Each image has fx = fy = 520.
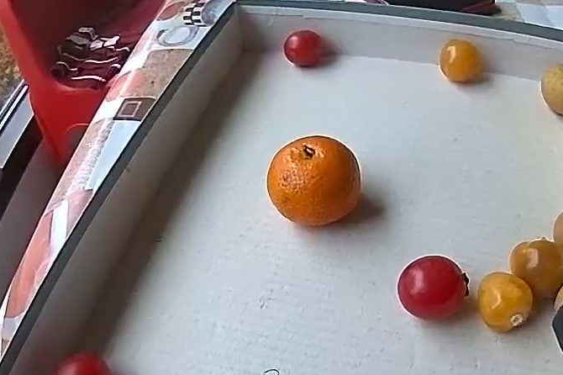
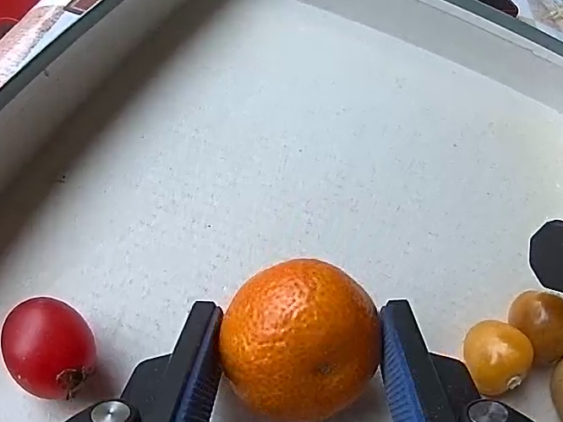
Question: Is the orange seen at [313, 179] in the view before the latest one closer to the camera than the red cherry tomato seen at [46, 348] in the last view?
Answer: No

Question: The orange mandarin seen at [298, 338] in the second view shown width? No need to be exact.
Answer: 4 cm

